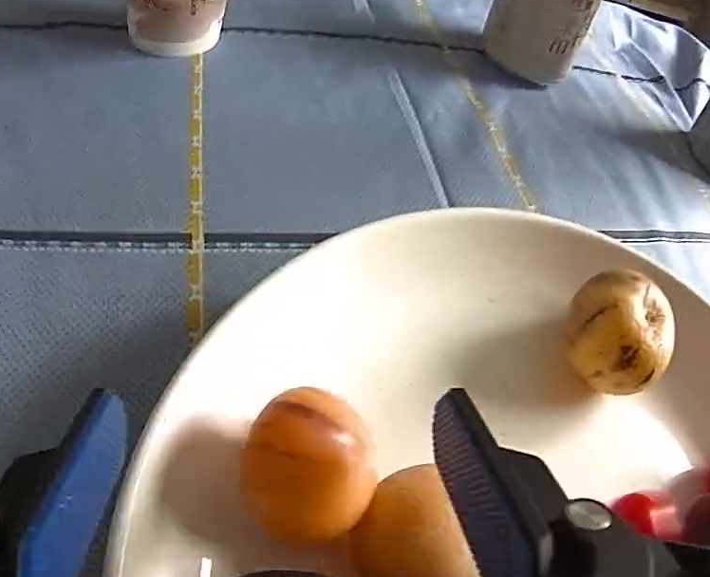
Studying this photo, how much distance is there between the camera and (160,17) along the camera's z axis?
0.262m

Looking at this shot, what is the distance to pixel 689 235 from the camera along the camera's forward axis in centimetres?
29.8

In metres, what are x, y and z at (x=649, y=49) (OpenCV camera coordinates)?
(0.270, -0.205, 0.443)

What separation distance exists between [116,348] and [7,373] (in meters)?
0.038

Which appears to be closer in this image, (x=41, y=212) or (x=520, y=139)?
(x=41, y=212)

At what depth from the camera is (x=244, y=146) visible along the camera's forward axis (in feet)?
0.829

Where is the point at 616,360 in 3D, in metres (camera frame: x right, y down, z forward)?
(0.088, 0.024, 0.181)

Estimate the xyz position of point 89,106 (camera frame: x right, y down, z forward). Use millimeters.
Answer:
(-124, -86, 246)

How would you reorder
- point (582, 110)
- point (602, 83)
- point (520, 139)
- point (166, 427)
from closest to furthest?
point (166, 427)
point (520, 139)
point (582, 110)
point (602, 83)

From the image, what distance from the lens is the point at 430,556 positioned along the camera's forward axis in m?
0.127

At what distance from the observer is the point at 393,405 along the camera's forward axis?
0.595 feet

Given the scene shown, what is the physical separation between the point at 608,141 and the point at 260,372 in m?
0.282

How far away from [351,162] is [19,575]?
22.7 centimetres

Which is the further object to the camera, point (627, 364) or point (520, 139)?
point (520, 139)

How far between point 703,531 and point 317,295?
0.143 metres

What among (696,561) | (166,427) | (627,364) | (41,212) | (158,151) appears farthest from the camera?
(158,151)

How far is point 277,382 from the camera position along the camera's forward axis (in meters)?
0.160

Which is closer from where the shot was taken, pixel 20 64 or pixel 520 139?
pixel 20 64

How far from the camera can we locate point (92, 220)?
0.678 ft

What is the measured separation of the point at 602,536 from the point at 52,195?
0.719 ft

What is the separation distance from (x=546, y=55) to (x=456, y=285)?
0.211 m

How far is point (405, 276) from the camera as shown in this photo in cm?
19.2

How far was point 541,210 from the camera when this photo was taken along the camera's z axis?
0.275 meters
